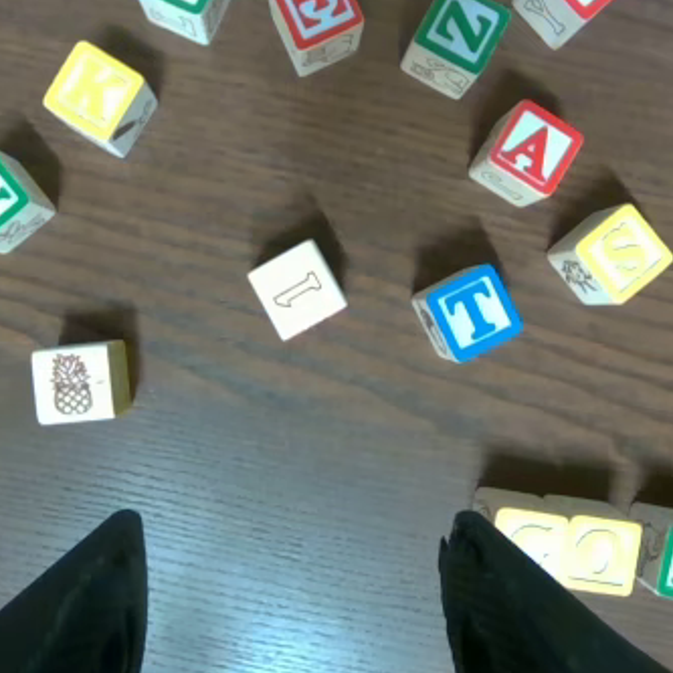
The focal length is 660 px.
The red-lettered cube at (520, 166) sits 10.2 inches from the camera.
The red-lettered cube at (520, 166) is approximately 1.3 inches in width.
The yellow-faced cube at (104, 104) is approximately 1.5 inches in width.
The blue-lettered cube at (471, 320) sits 10.2 inches from the camera.
